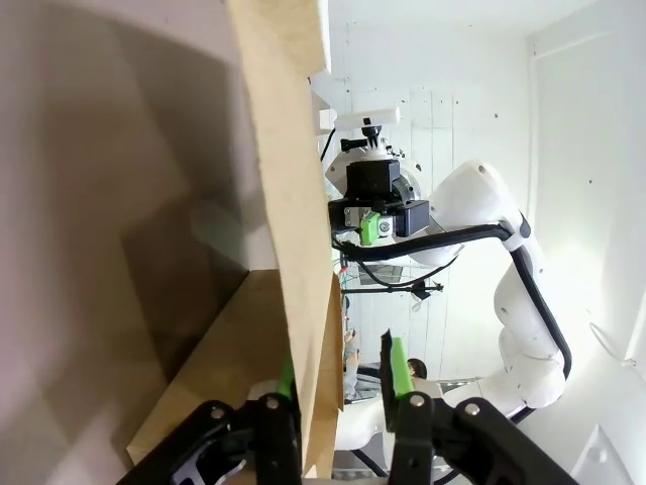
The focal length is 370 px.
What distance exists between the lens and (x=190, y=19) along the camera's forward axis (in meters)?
0.216

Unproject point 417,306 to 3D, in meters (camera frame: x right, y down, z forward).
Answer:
(0.944, 0.587, 3.552)

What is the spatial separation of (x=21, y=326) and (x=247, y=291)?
0.767 feet

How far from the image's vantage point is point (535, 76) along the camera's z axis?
8.562 feet

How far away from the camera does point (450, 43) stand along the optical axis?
8.663 feet

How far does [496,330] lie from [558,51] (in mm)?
2820

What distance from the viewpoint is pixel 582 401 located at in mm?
2059

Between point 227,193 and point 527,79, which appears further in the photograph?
point 527,79

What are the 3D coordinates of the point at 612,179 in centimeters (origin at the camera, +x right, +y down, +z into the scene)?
(183.7, -43.6, 177.8)

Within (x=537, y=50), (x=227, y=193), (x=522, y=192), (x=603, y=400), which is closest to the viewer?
(x=227, y=193)

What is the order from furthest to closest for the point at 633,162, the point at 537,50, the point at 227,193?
the point at 537,50 > the point at 633,162 > the point at 227,193

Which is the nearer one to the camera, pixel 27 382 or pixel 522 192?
pixel 27 382

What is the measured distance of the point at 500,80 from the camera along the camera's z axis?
269.7 cm

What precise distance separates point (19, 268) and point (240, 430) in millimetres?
97

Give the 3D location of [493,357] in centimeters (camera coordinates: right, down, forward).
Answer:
(191.7, 123.0, 370.0)

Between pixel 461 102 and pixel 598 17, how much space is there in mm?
1464

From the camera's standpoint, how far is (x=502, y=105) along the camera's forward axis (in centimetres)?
278.3

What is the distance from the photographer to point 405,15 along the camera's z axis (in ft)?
7.996

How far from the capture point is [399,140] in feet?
9.964

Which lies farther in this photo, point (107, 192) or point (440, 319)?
point (440, 319)

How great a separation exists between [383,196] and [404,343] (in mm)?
3577

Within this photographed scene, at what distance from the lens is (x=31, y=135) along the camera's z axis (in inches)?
3.99

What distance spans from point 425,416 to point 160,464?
0.242 feet
